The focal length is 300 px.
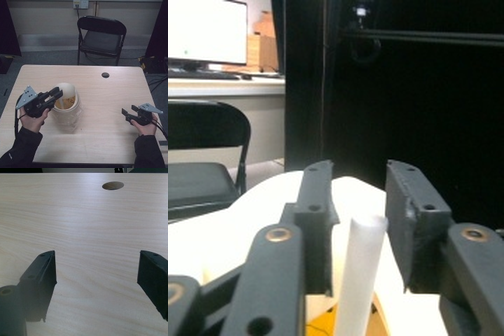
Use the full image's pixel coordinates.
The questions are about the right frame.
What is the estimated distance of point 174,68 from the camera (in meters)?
1.703

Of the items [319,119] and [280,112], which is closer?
[319,119]

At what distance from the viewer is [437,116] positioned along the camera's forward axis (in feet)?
4.386

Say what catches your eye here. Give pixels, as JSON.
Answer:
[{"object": "white cylinder", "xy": [359, 272]}]

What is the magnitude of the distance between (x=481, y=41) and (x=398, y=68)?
0.393m

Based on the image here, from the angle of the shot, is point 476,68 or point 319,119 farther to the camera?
point 319,119

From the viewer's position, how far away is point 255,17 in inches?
177.46

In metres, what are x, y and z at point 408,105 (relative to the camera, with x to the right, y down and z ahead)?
(0.339, -0.293, 1.435)

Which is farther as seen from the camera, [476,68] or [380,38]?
[380,38]

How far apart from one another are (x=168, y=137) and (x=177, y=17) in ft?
3.189

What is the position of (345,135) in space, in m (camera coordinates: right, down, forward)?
(0.052, -0.190, 1.761)

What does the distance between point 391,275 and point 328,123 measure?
4.328 ft

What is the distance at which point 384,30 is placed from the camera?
1.462 metres

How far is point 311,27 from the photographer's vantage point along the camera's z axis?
1.463 metres

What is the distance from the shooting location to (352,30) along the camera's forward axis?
5.027 ft

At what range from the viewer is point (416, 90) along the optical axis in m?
1.389

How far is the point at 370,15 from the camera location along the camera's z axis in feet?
4.911

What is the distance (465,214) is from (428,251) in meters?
1.377
